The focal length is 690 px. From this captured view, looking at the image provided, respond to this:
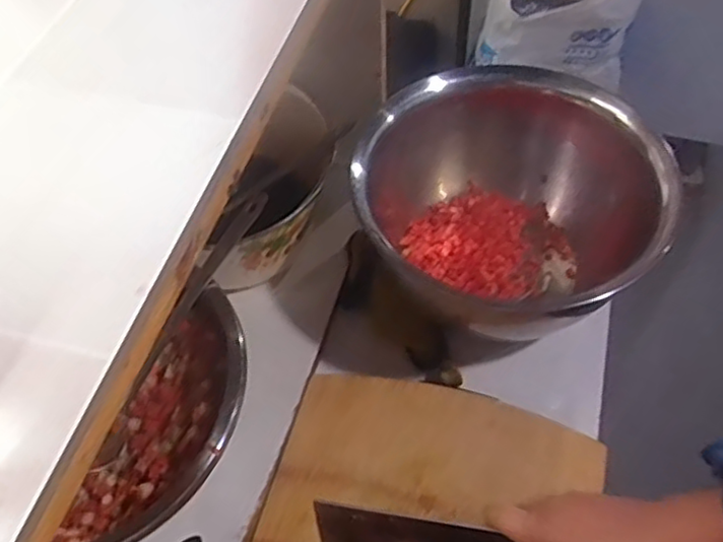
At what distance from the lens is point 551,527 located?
1.477 feet

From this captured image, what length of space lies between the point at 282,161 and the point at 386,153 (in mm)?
136

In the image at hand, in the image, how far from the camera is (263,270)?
696 millimetres

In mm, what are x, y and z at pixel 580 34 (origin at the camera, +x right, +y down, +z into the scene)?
(468, -506, 1470)

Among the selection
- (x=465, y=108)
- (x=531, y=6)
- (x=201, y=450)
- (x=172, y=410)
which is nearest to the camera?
(x=201, y=450)

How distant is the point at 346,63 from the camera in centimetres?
69.2

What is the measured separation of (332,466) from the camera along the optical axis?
24.17 inches

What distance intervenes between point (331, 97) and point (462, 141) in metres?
0.151

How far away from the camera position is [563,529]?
17.58 inches

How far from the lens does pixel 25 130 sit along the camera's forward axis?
0.389 m

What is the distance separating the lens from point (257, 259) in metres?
0.670

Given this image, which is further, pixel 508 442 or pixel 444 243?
pixel 444 243

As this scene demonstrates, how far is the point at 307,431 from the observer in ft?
2.086

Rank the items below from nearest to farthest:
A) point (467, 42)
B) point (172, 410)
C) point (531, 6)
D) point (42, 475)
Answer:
point (42, 475)
point (172, 410)
point (531, 6)
point (467, 42)

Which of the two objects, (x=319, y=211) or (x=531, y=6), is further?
(x=531, y=6)

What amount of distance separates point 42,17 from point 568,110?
50.2cm

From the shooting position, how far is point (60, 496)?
28.5 cm

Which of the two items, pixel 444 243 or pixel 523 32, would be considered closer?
pixel 444 243

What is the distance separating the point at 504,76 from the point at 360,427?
37.8 centimetres

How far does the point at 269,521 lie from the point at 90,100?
37.6 centimetres

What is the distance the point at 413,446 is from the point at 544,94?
1.254 ft

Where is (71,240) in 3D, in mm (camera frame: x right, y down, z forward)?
(-146, -16, 350)

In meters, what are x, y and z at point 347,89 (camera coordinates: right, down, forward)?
(-0.014, -0.187, 0.711)
